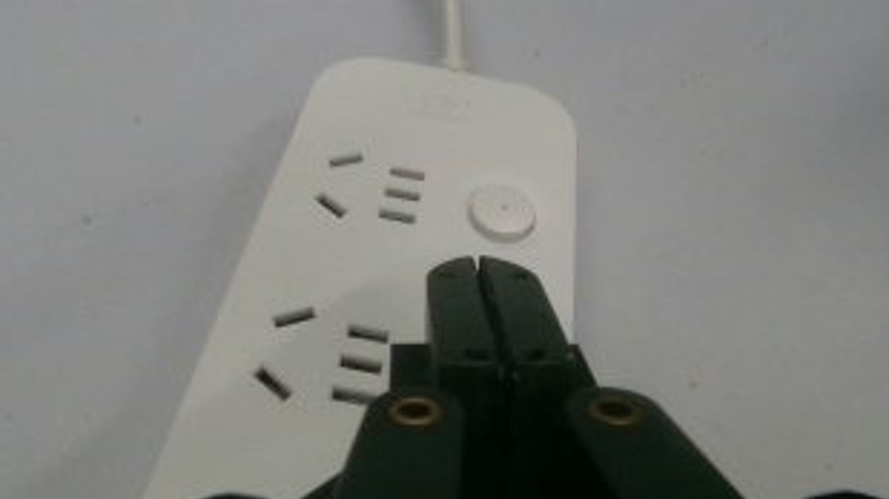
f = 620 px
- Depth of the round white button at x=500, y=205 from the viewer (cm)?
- 13.2 cm.
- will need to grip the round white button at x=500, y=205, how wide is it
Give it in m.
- 0.014 m.
